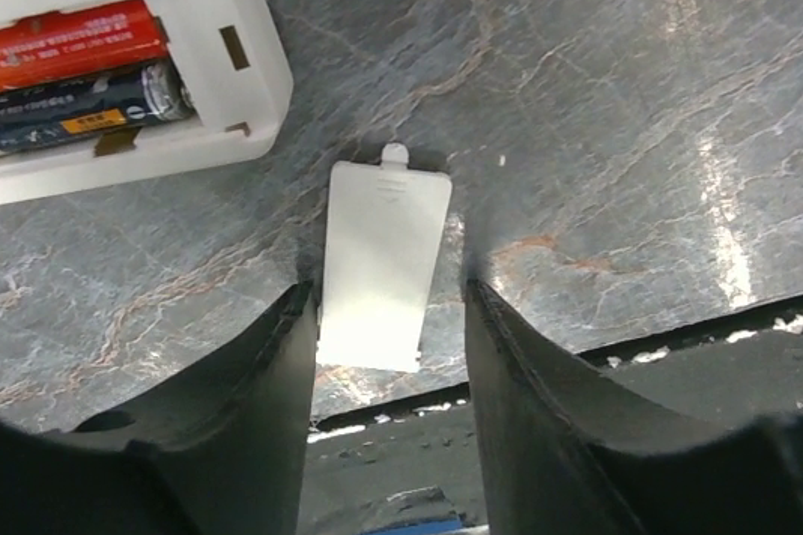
width of the battery cover at (388, 199) in scene - 2.4 centimetres.
range to the battery cover at (388, 199) - 13.1 centimetres.
